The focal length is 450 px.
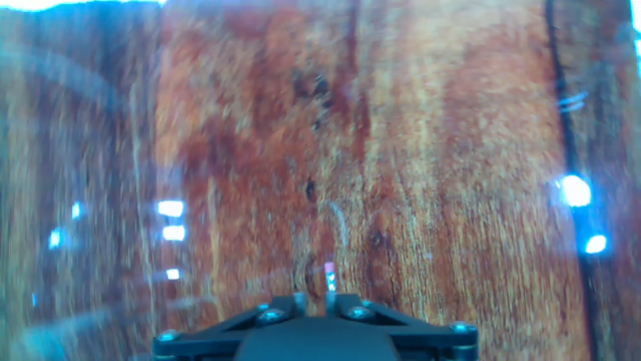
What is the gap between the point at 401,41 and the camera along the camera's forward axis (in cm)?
38.4

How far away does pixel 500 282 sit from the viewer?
366 mm

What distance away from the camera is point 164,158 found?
1.354 ft

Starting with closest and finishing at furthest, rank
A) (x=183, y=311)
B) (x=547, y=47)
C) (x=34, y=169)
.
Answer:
1. (x=547, y=47)
2. (x=183, y=311)
3. (x=34, y=169)

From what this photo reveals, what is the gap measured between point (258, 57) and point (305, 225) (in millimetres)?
154

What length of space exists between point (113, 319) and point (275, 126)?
22.9cm

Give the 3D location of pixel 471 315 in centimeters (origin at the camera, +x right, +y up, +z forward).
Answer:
(12.0, -11.3, 36.9)

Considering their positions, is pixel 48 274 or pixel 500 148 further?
pixel 48 274

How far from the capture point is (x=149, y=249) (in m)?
0.41

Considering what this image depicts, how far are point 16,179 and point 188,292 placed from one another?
0.663 feet

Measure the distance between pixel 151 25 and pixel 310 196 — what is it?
21.6 centimetres

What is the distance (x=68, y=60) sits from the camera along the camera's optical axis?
42.9cm

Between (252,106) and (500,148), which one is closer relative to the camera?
(500,148)

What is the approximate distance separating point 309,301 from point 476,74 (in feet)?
0.77

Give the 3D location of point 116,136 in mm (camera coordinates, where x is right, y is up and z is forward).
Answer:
(-192, 37, 421)

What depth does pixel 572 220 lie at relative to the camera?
360 mm

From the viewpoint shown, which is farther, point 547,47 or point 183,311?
point 183,311

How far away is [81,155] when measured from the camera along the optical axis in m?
0.42

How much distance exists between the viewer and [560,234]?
36.1 cm

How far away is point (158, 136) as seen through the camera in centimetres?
41.4

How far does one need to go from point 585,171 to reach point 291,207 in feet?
0.79

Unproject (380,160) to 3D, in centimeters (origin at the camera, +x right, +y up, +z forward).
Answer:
(4.8, 1.3, 38.4)

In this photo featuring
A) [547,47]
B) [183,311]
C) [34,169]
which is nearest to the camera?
[547,47]
